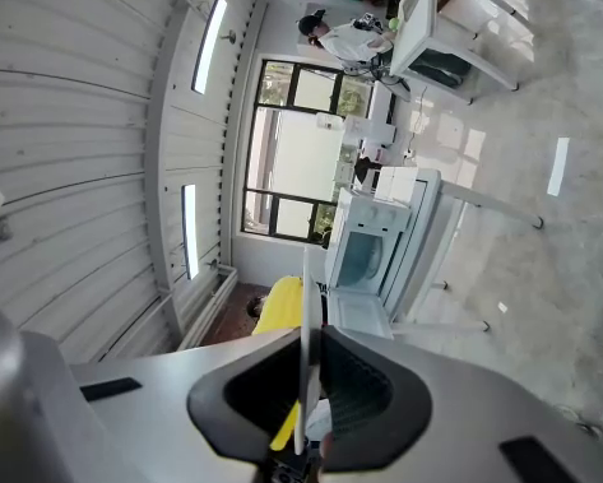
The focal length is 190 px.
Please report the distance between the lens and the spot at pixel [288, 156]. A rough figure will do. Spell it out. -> Three hundred fifty-eight centimetres
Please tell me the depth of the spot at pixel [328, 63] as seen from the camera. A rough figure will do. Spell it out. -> Two hundred sixty-five centimetres
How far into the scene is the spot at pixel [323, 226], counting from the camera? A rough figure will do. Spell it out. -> Four hundred one centimetres
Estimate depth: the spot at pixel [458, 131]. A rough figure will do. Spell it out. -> One hundred twenty-seven centimetres
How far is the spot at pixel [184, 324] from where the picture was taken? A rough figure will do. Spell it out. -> Two hundred eighty-two centimetres
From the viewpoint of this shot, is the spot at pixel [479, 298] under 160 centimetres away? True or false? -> True
